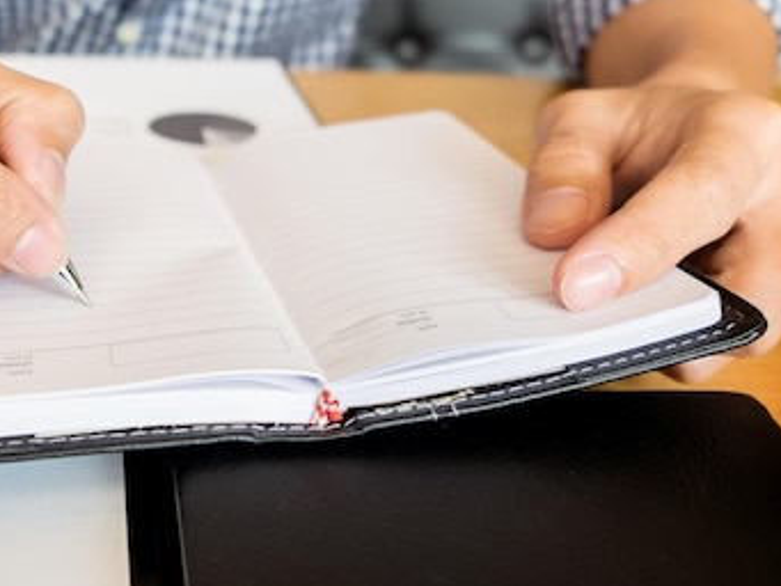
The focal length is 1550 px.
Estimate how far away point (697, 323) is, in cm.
33.7
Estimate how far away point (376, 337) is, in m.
0.331
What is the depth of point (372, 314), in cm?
34.1
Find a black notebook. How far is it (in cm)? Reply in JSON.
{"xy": [250, 312], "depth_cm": 34.1}
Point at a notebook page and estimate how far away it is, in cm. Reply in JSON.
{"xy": [415, 246], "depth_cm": 37.6}
